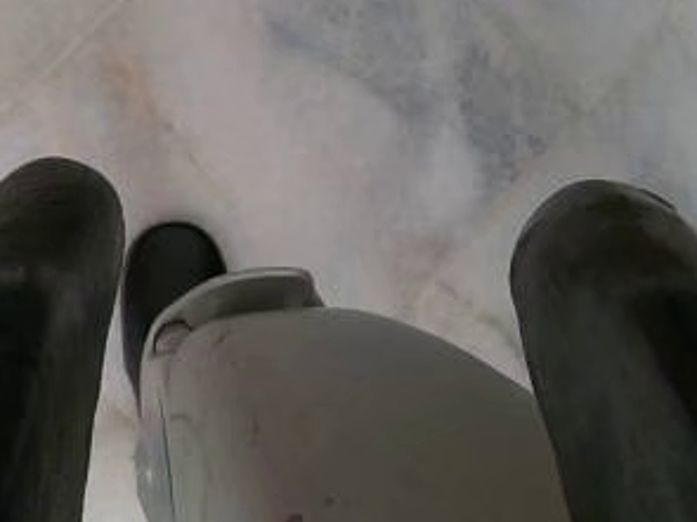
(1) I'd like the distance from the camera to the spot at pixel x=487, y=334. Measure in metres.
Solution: 0.67 metres
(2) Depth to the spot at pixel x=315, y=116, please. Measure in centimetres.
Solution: 63 centimetres
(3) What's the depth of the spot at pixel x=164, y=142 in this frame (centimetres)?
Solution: 61 centimetres
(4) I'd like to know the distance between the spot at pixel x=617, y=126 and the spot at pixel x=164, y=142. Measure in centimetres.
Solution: 31 centimetres
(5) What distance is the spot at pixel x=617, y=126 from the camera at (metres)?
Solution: 0.68 metres
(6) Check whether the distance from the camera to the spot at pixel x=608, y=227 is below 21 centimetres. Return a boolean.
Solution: True
